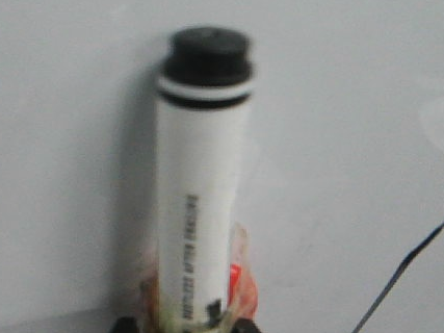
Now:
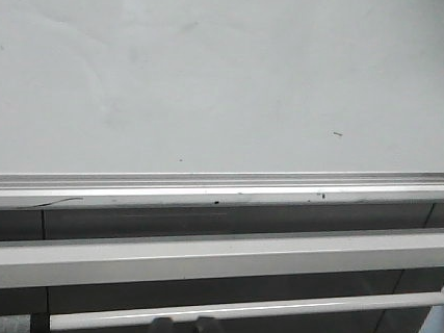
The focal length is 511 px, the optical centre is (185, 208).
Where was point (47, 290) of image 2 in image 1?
out of view
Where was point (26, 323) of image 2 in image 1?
out of view
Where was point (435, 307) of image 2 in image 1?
out of view
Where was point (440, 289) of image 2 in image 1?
out of view
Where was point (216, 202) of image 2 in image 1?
out of view
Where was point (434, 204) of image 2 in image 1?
out of view
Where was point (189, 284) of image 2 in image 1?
out of view
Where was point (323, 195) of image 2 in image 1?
out of view
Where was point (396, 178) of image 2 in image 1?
out of view
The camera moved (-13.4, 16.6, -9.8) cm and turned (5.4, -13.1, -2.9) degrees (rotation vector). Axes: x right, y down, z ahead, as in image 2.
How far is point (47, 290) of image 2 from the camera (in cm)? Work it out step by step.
Same point in image 1: out of view, so can't triangulate
Depth ≈ 31.2 cm
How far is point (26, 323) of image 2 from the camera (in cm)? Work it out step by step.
Same point in image 1: out of view, so can't triangulate
Depth ≈ 31.7 cm
